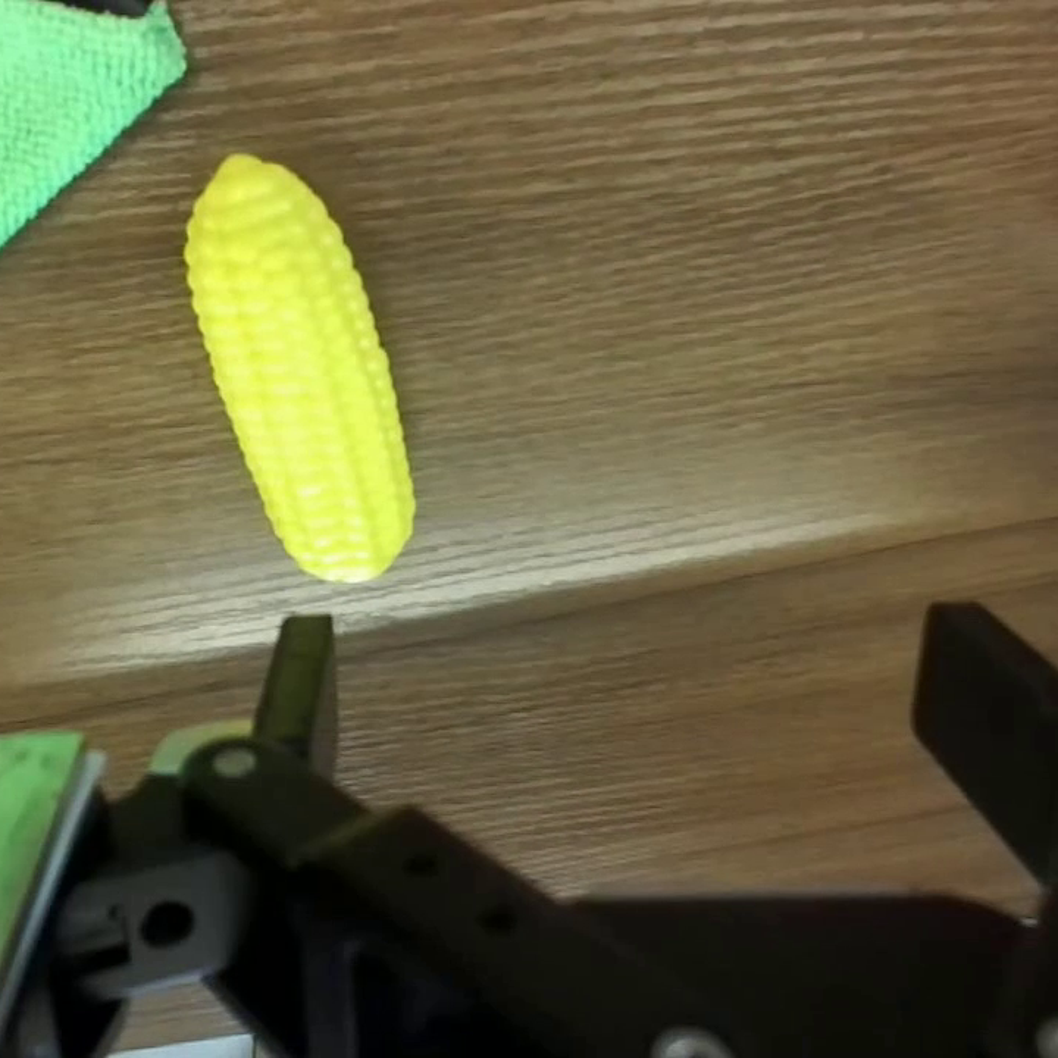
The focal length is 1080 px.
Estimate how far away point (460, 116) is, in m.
0.211
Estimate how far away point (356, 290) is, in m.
0.214
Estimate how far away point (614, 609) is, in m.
0.278
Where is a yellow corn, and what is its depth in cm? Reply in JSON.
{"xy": [282, 310], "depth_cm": 20.3}
